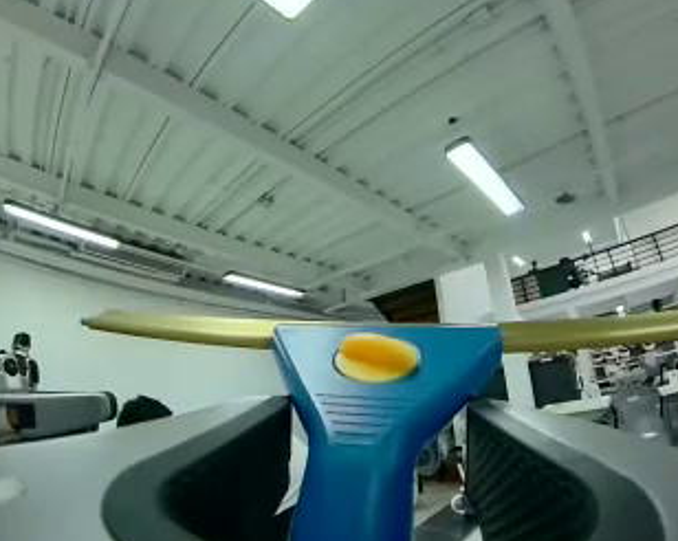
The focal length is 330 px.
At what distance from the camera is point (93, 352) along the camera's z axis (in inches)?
151.38

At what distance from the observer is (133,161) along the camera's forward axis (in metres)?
2.510

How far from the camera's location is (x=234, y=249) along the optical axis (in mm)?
3890

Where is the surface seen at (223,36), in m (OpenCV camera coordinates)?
(-0.665, -1.260, 1.540)

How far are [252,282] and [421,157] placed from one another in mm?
2650

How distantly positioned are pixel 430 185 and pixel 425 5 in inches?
67.83

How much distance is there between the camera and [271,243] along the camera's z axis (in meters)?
4.035

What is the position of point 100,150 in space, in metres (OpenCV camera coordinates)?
(-1.975, -0.932, 2.351)

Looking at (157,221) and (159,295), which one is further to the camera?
(159,295)

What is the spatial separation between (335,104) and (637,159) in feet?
9.695

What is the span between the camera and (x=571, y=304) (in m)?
6.598

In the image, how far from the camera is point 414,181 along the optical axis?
285.9cm

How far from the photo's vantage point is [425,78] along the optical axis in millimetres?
1798

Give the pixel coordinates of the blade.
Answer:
(613,328)

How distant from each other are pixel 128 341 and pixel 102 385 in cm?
66.8

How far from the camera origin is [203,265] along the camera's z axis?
173.95 inches

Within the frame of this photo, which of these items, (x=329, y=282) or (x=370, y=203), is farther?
(x=329, y=282)
